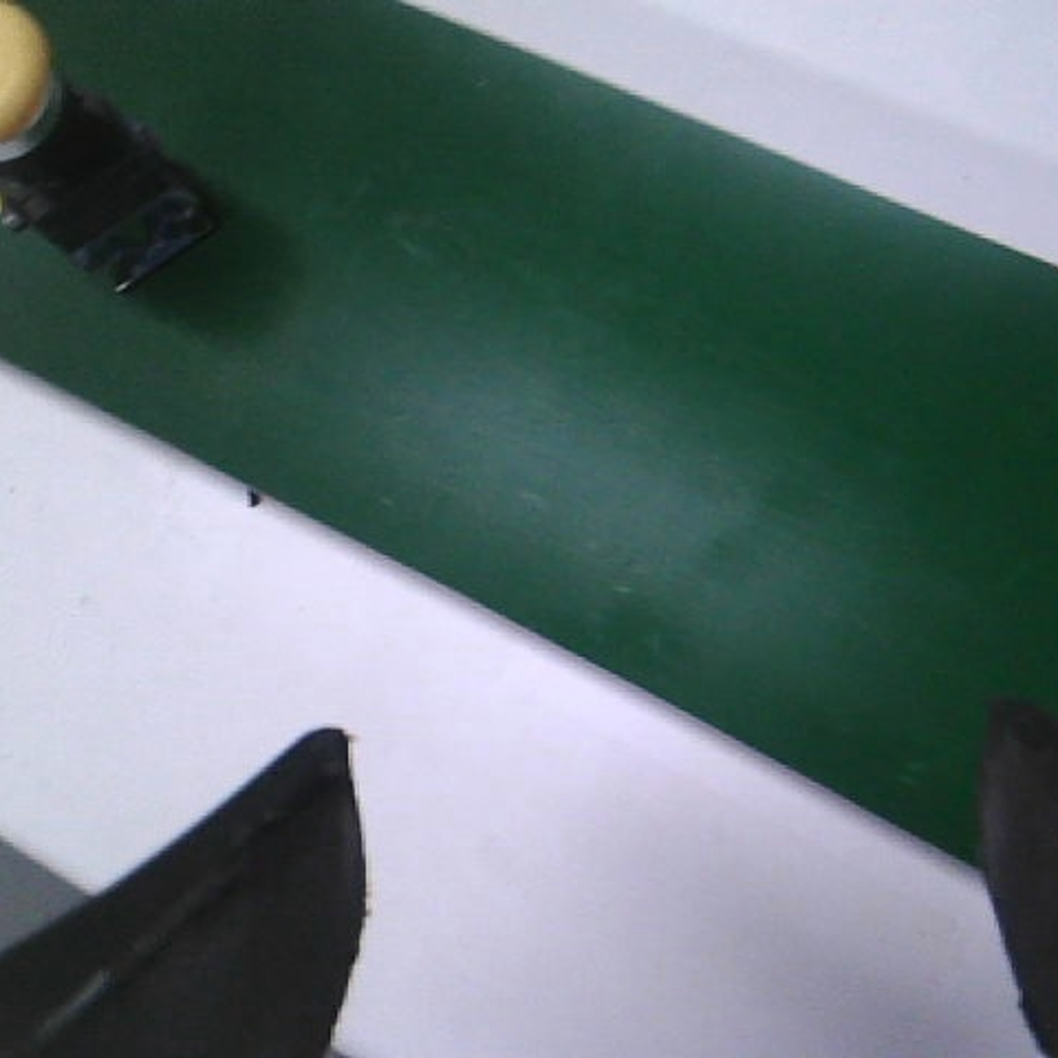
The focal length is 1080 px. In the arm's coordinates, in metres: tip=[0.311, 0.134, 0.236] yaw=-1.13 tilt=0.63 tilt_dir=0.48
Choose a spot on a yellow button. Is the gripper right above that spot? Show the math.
Yellow button: at (1, 38)
Spot straight below the gripper: (706, 802)
Error right in the picture ≈ -0.150 m
Error up in the picture ≈ 0.167 m
Picture right, in the arm's axes = (cos(yaw), sin(yaw)) = (cos(-1.13), sin(-1.13)) = (0.427, -0.904)
Picture up, in the arm's axes = (-sin(yaw), cos(yaw)) = (0.904, 0.427)
Move = error right × picture right + error up × picture up = -0.150 × (0.427, -0.904) + 0.167 × (0.904, 0.427) = (0.087, 0.207) m
Goal = tip + move = (0.311, 0.134) + (0.087, 0.207) = (0.398, 0.341) m
Length of the move = √(0.087² + 0.207²) = 0.225 m
Lined up (within 0.02 m)? 0.225 ≥ 0.02, so no
